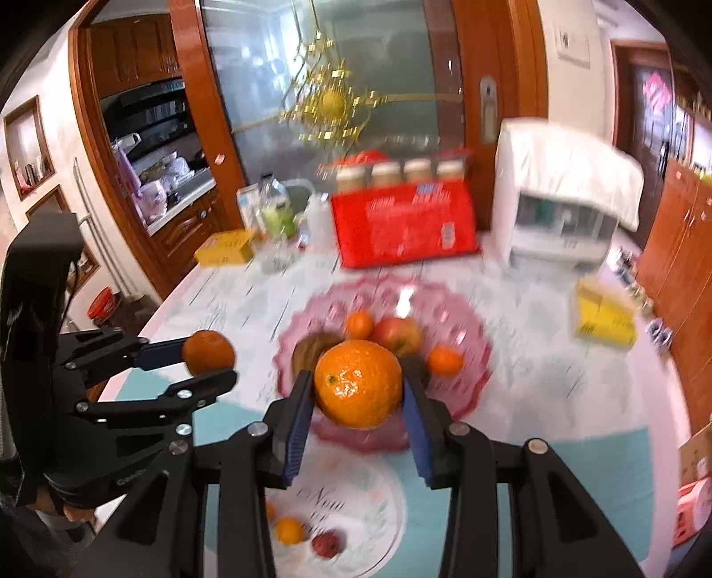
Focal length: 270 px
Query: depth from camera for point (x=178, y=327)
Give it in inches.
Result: It's about 20.3 in away.
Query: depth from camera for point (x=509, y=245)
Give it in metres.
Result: I'd say 0.430 m.
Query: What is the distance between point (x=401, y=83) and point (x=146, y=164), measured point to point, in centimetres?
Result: Roughly 191.5 cm.
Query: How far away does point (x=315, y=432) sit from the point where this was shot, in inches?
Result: I'd estimate 10.2 in.
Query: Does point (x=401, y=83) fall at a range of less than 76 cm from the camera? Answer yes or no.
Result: Yes.
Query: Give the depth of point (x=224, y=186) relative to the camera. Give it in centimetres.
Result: Approximately 69.9 cm.
